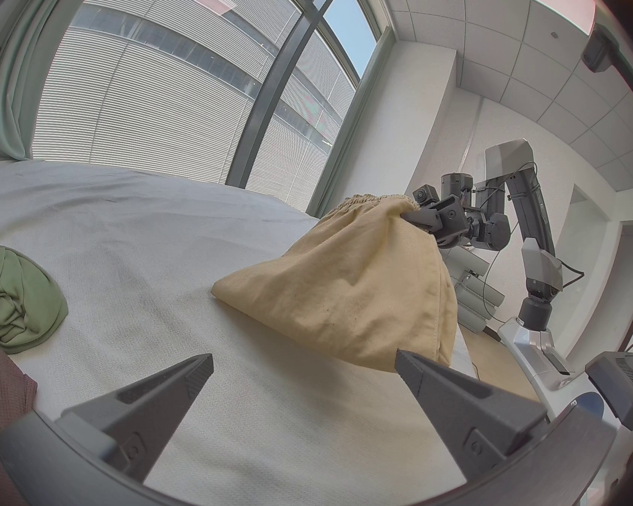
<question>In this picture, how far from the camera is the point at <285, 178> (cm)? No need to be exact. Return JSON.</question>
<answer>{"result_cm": 177}</answer>
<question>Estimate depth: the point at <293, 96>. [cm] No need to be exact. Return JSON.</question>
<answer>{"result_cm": 134}</answer>
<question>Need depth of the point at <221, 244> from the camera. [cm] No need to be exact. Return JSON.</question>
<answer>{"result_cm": 37}</answer>
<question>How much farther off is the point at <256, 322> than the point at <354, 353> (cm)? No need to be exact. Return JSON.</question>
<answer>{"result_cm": 9}</answer>
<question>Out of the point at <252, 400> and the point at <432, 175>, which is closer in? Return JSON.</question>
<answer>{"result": "point at <252, 400>"}</answer>
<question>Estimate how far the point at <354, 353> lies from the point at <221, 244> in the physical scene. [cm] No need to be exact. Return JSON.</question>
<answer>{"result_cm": 34}</answer>
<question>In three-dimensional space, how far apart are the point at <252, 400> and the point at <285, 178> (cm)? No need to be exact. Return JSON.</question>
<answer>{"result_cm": 185}</answer>
